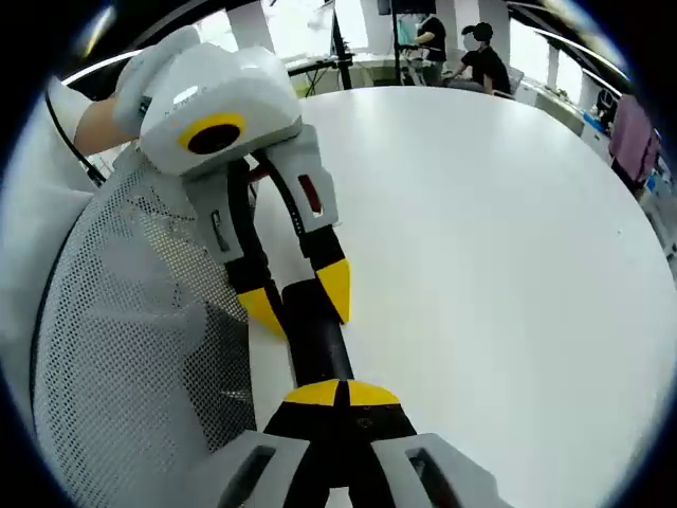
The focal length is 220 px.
Given the surface at column 342, row 144 and the surface at column 468, row 184, return the one farther from the camera.
the surface at column 342, row 144
Work out how far the surface at column 499, row 199 is from the camera's viewpoint.
around 21.0 centimetres
What is the true 3D distance from the surface at column 405, row 118 to the surface at column 218, row 201?
around 40.8 centimetres
Tell which is farther away: the surface at column 218, row 201 or the surface at column 405, row 118.
the surface at column 405, row 118
depth check: the surface at column 384, row 378 beyond the surface at column 402, row 186? True or false?
false
Find the distance between the surface at column 499, row 199 and the surface at column 402, row 186.
around 12.5 centimetres
